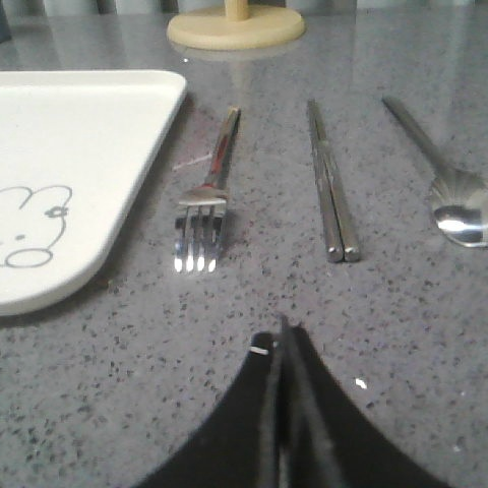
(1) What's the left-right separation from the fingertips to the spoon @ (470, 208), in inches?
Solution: Right: 3.6in
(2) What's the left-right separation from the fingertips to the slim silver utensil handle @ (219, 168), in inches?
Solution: Left: 1.4in
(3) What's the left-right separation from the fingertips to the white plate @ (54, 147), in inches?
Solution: Left: 5.7in
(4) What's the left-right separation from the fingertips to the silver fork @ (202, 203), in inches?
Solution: Left: 1.5in
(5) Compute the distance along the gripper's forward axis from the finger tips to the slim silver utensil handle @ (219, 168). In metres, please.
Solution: 0.186m
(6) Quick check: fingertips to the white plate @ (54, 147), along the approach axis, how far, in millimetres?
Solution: 220mm
